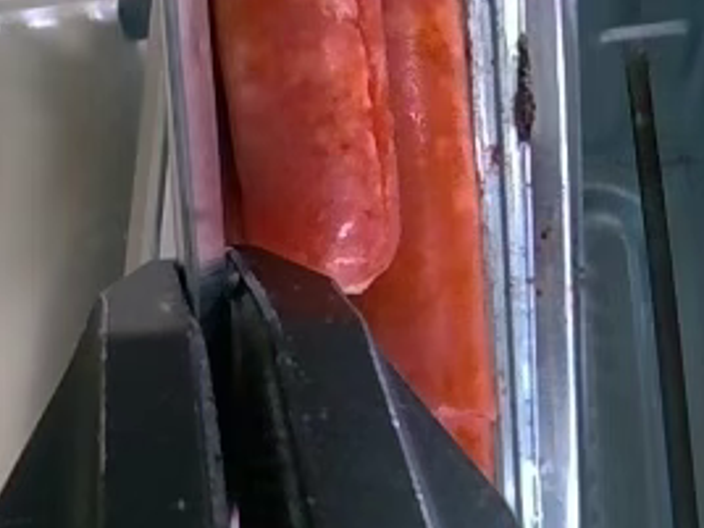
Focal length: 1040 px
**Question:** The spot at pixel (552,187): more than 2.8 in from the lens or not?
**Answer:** yes

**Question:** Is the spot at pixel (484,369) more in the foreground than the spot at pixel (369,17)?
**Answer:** no

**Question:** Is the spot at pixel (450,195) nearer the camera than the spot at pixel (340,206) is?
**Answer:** no

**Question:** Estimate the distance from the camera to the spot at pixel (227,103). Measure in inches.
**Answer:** 4.1 in

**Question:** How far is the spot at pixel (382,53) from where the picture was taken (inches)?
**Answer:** 4.2 in

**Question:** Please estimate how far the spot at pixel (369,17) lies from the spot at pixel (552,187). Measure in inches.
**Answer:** 2.8 in

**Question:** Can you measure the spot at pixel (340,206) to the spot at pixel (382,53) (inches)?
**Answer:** 0.7 in

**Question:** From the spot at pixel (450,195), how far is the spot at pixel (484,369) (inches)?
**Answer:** 0.8 in

